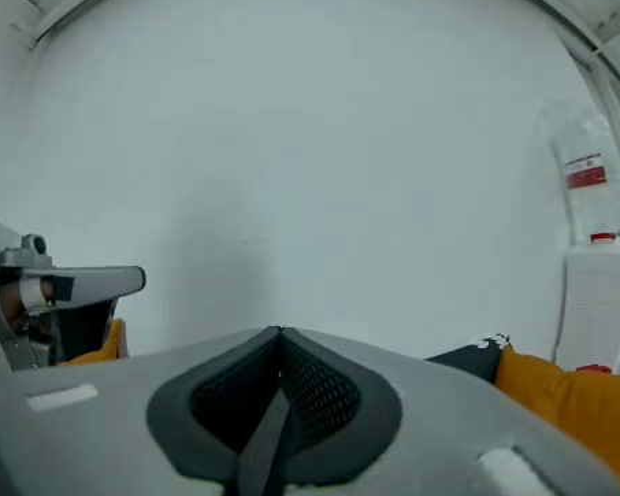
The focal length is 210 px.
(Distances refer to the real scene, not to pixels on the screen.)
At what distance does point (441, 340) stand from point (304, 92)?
0.779 metres

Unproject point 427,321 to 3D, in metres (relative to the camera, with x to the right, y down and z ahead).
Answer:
(0.314, 0.196, 0.516)

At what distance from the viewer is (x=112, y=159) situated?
0.462m

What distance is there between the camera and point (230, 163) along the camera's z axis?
0.481 m

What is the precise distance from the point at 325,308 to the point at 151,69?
39.07 inches

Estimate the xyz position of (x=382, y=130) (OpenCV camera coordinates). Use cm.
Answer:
(20.1, -30.5, 49.5)

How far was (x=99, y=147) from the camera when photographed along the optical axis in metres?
0.456

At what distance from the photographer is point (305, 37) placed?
475 millimetres

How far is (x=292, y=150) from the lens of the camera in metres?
0.487

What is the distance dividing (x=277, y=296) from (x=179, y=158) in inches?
18.27

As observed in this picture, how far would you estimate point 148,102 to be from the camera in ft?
1.510

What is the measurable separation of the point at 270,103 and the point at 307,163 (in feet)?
0.686

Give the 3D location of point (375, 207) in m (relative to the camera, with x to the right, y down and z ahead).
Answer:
(0.163, -0.097, 0.501)

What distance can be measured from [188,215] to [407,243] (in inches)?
22.39

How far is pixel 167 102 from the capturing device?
0.464 meters

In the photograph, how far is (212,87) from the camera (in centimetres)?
47.0

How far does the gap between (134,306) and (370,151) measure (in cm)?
79.7

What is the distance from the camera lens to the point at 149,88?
45.8 cm
